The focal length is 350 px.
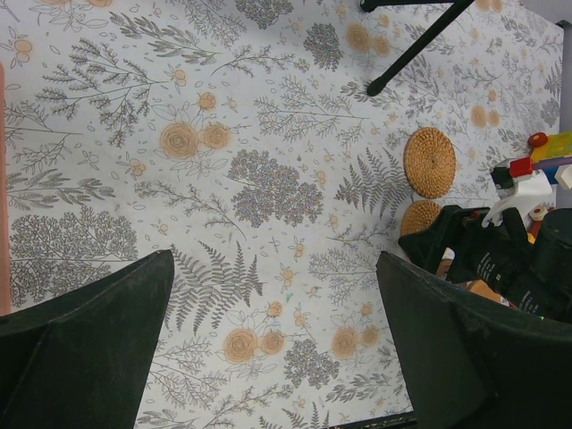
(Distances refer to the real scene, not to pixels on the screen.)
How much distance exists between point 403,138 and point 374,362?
1.051 feet

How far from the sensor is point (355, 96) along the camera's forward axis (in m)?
0.472

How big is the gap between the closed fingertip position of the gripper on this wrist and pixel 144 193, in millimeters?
252

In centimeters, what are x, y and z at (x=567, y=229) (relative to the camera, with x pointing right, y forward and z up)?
(24.6, 29.6, -1.0)

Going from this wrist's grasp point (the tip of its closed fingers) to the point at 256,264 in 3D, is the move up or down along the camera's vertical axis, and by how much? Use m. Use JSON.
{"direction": "down", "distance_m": 0.036}

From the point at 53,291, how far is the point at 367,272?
36.7cm

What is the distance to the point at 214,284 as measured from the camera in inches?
15.30

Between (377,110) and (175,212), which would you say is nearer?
(175,212)

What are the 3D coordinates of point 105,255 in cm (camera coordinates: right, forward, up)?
(-17.0, 34.2, -3.7)

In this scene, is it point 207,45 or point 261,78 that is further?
point 261,78

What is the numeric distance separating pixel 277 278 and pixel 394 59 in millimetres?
355

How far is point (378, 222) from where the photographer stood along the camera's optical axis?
1.600 feet

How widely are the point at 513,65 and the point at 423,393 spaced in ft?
2.378

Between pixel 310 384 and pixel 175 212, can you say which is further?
pixel 310 384

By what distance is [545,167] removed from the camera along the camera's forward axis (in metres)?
0.584

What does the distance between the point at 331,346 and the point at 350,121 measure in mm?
298

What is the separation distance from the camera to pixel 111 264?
34.4 cm

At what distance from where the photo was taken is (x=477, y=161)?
0.581m

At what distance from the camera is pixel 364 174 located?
1.568 feet

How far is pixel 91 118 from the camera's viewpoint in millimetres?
337

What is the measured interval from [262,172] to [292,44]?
0.167 metres

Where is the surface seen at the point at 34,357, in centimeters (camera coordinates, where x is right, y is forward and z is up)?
(-4.6, 6.5, -2.6)

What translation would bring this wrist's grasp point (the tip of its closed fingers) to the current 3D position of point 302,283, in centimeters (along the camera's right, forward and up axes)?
(3.1, 28.7, -6.4)

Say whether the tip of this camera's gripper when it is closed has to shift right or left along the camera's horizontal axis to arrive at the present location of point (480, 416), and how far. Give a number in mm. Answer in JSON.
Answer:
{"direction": "right", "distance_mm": 46}

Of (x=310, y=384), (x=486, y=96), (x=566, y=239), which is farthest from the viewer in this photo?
(x=486, y=96)

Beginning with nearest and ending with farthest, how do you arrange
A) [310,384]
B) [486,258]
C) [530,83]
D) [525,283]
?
[525,283] < [486,258] < [310,384] < [530,83]

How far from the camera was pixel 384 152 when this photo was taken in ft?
1.621
